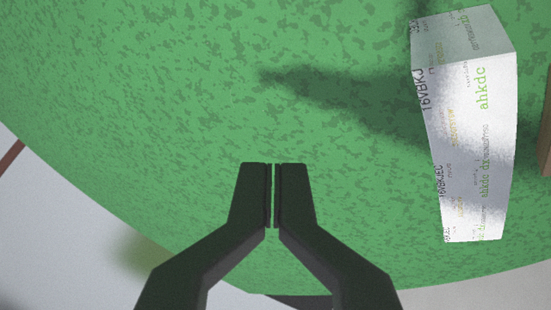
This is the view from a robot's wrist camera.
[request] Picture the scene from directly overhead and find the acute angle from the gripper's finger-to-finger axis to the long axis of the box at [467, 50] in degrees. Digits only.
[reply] 59
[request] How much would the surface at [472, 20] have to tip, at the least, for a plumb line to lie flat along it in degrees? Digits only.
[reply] 0
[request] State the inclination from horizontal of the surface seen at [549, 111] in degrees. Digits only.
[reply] 90
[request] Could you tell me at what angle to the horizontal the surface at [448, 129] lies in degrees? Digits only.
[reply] 0
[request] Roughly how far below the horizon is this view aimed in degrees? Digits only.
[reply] 35
